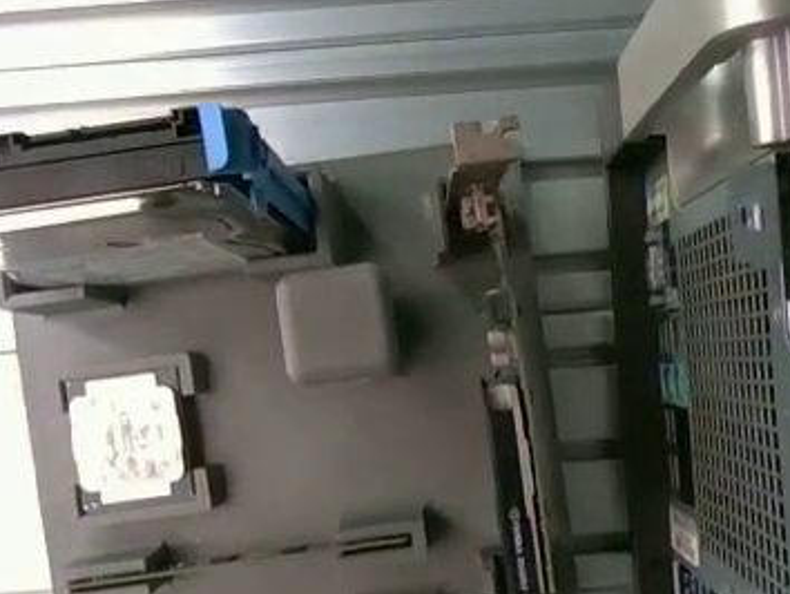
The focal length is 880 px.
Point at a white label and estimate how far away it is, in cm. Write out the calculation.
Location: (123, 418)
Edge pixels: (118, 379), (135, 498)
Size in the image = √((135 - 118)² + (498 - 379)²) = 120 px
Actual size ≈ 4.8 cm
Distance = focal length × actual size / size in the image = 880 × 4.8 / 120 = 35.2 cm
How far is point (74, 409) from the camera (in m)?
0.348
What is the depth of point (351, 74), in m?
0.370
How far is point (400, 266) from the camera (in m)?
0.363
